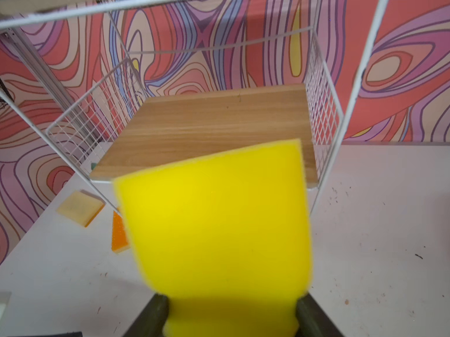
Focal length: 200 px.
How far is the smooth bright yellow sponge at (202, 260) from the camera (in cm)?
7.6
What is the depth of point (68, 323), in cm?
38.5
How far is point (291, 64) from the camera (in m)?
0.485
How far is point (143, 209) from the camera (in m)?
0.072
